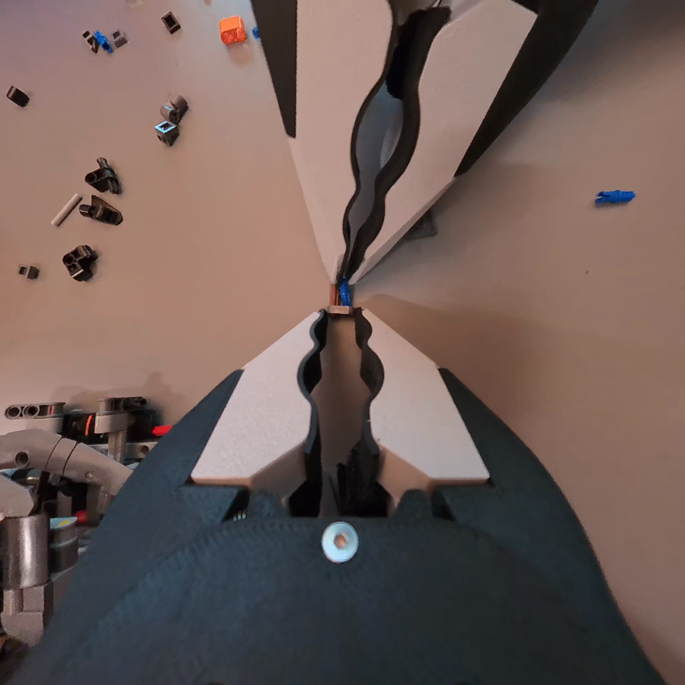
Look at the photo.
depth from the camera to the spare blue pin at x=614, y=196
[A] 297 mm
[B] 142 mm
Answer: [B] 142 mm
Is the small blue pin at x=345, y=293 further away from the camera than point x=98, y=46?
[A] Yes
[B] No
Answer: [B] No
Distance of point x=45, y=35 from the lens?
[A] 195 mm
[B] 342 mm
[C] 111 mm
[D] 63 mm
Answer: [A] 195 mm
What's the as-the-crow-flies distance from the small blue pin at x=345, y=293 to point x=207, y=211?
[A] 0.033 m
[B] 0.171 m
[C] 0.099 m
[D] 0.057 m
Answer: [C] 0.099 m
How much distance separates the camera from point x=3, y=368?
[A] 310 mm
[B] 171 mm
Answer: [B] 171 mm
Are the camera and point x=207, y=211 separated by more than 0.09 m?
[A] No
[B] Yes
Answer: [B] Yes
